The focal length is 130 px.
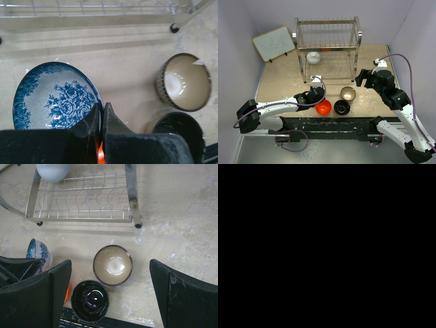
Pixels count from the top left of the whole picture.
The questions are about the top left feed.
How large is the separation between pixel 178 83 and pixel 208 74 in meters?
0.06

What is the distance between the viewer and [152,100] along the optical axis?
0.948ft

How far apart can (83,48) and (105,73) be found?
67 millimetres

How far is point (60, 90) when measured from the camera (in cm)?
15.4

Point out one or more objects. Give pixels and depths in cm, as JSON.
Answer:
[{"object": "blue-and-white patterned bowl", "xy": [51, 97], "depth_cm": 15.7}]

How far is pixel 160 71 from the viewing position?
253mm

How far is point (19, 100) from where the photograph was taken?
0.16m

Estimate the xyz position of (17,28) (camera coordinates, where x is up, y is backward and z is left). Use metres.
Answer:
(0.084, -0.203, 0.144)

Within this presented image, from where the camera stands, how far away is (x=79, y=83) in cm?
14.9

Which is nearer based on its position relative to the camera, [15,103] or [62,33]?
[15,103]

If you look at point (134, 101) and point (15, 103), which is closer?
point (15, 103)

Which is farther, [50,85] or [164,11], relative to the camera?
[164,11]

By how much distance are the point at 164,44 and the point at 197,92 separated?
13.2 cm

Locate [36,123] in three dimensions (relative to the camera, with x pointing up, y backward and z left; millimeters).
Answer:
(-48, -156, 89)

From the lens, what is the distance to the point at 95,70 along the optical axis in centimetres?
26.7

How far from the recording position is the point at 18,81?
23.0cm

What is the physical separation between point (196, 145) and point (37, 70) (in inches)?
11.48
